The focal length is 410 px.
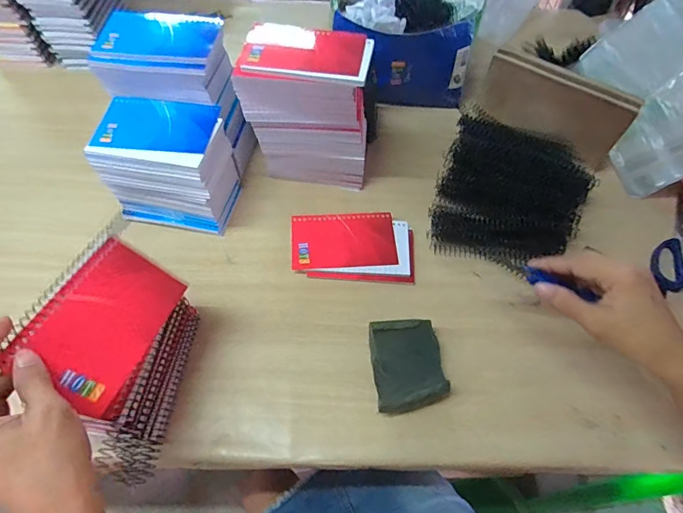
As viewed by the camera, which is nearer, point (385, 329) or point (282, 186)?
point (385, 329)

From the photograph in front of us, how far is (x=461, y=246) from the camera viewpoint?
1.810 ft

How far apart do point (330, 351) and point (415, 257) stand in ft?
0.557

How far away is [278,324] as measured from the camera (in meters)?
0.490

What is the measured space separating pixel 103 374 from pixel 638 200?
71.5 centimetres

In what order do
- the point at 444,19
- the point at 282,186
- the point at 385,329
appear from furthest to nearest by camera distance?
the point at 444,19 → the point at 282,186 → the point at 385,329

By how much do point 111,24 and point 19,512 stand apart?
52.5 cm

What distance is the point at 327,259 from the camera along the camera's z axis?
52.8 cm

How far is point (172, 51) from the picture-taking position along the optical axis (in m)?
0.478

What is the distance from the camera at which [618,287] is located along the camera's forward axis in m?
0.361

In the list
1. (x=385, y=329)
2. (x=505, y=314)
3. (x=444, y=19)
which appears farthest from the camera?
(x=444, y=19)

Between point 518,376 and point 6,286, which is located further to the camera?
point 6,286

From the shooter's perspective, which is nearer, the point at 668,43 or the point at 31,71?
the point at 668,43

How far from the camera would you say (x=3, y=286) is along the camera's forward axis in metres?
0.535

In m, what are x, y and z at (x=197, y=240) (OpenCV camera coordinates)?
(-0.192, -0.021, 0.550)

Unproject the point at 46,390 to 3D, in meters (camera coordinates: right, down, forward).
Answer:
(-0.196, 0.089, 0.274)

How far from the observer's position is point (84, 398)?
313mm

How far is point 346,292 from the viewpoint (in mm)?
510

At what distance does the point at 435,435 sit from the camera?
434 millimetres

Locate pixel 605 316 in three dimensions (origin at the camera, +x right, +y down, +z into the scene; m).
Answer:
(0.234, 0.053, 0.367)

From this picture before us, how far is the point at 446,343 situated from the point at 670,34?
23.38 inches

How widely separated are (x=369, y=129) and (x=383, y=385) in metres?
0.379

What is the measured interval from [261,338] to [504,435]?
28.5 cm
